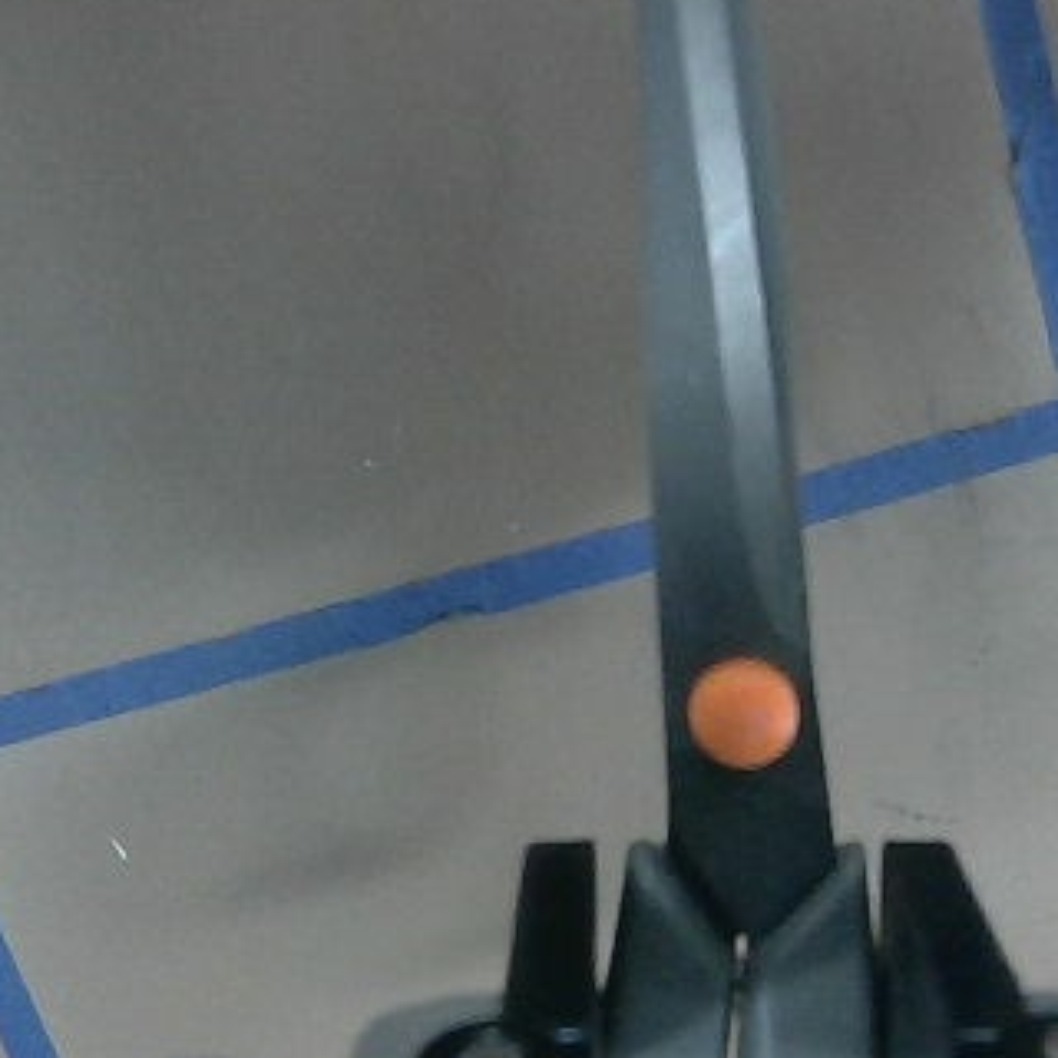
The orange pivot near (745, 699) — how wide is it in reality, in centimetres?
1.0 cm
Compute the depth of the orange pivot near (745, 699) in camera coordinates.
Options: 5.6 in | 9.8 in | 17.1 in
5.6 in
